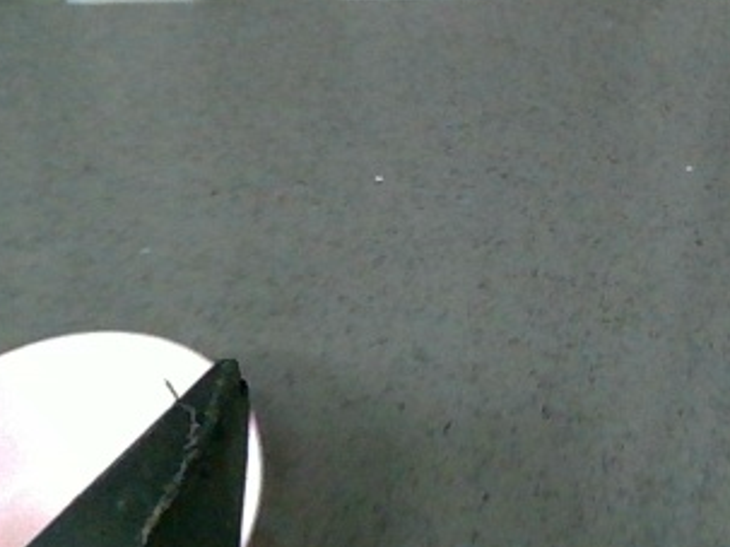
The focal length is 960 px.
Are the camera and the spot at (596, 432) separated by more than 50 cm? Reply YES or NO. NO
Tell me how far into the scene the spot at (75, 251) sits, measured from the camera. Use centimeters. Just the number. 42.9
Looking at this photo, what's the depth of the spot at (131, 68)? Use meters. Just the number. 0.532
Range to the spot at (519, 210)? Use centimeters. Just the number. 42.4
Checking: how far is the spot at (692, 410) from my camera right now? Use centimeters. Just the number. 34.2
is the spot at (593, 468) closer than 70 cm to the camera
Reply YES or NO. YES
